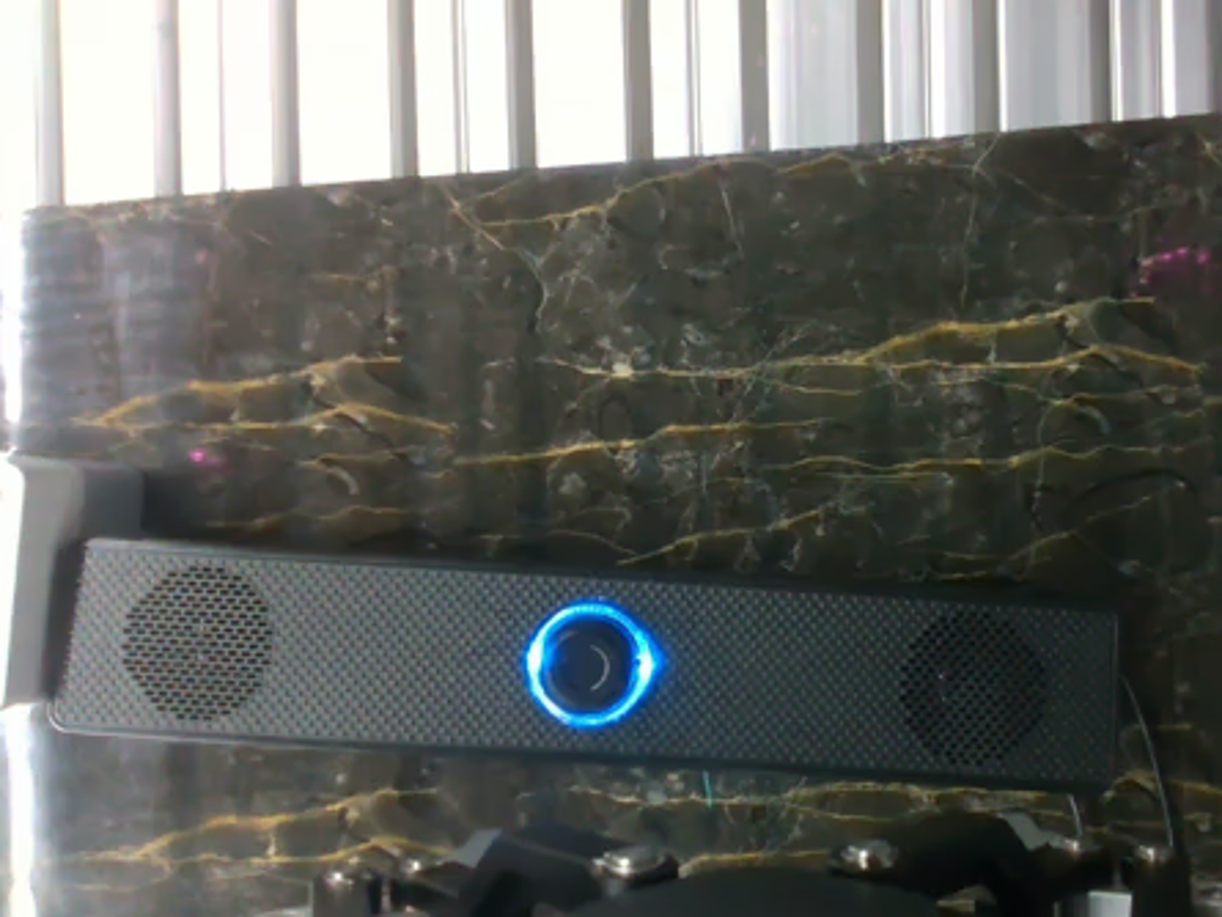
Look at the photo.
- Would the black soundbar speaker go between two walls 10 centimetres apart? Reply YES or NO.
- YES
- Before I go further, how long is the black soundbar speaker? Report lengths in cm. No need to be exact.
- 30 centimetres
